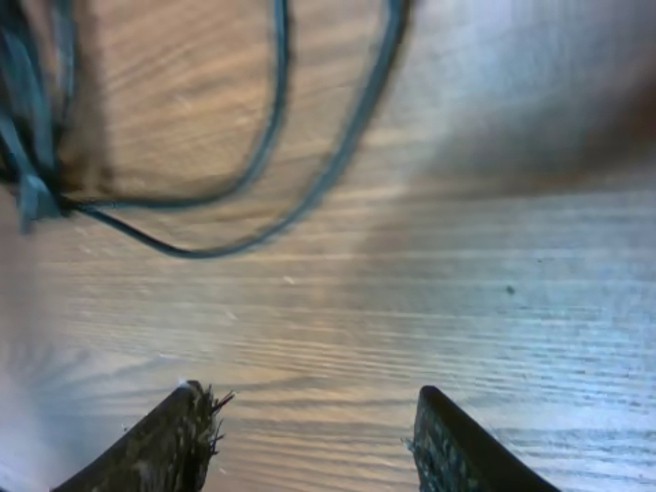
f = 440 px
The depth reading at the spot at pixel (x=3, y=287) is 0.31 m.
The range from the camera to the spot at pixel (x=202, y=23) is 0.14 m.
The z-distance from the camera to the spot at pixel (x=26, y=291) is 0.30 m.
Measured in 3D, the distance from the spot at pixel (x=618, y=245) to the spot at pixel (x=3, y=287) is 0.37 m.
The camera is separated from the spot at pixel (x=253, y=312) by 0.19 m.
